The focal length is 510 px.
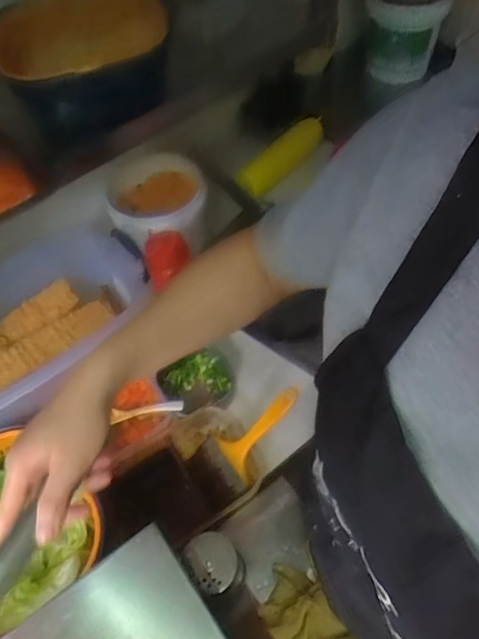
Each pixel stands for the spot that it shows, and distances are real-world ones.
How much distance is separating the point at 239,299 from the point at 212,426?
36.8cm

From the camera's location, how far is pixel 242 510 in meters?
0.679

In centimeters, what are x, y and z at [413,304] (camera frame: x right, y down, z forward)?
(9.3, -0.8, 27.1)

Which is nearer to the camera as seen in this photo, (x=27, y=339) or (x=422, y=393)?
(x=422, y=393)

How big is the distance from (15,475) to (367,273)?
0.952ft

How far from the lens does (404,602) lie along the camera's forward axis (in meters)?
0.288

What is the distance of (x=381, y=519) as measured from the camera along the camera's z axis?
0.291 metres

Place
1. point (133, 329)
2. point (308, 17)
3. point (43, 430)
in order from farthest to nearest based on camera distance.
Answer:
point (308, 17) → point (133, 329) → point (43, 430)

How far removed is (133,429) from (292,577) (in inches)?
11.58

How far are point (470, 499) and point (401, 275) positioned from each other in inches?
4.66

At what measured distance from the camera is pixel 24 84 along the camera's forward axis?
1.866 feet

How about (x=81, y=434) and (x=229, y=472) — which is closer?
(x=81, y=434)

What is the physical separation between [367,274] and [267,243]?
0.143 metres

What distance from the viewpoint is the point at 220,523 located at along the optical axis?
0.669 meters

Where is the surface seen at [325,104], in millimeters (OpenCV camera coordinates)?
(213, -536, 1259)

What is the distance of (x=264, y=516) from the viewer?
67.8cm

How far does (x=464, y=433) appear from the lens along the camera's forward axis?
0.833 ft

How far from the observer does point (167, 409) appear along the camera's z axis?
2.420 feet

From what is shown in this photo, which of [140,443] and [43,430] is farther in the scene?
[140,443]

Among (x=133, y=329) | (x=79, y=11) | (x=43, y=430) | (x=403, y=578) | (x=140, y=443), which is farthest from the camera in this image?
(x=140, y=443)

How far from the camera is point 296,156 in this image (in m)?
1.082

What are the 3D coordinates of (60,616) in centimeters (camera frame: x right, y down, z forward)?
(-17.0, 28.2, 48.1)

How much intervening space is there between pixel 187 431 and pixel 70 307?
0.269 metres
